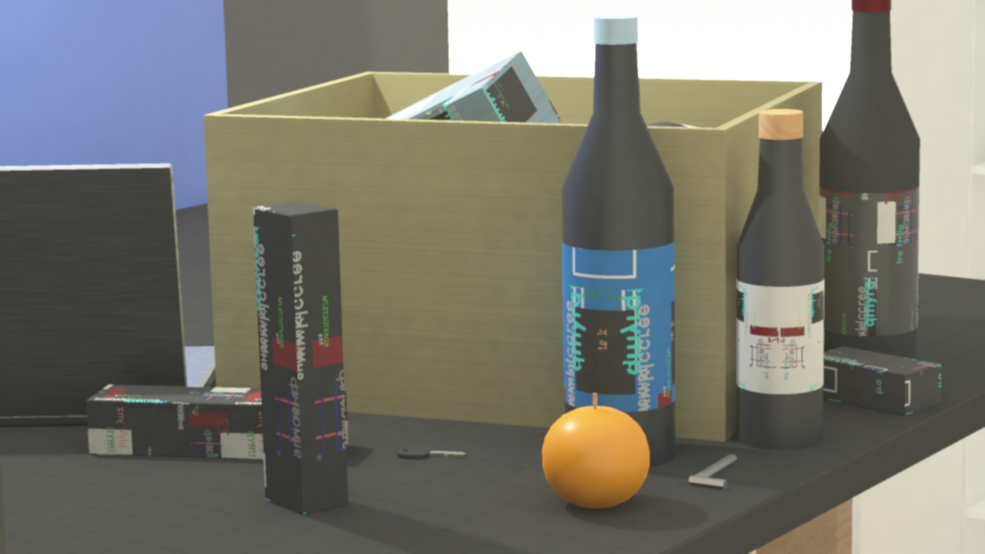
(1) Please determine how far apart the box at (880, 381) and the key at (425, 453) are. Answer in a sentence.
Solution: The key at (425, 453) lies at a distance from the box at (880, 381) of about 1.1 ft.
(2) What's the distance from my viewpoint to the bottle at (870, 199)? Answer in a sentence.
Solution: From the lens, the bottle at (870, 199) is about 5.6 ft away.
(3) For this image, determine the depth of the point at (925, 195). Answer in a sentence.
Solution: The camera sees the point at (925, 195) at a depth of 10.4 ft.
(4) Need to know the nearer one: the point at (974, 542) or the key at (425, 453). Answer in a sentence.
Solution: Measured from the camera, the closer of the point at (974, 542) and the key at (425, 453) is the key at (425, 453).
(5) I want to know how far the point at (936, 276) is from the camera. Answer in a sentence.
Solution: As far as I can tell, the point at (936, 276) is 7.1 ft from the camera.
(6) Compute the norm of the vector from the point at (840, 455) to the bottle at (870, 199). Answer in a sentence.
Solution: The real-world distance between the point at (840, 455) and the bottle at (870, 199) is approximately 0.8 ft.
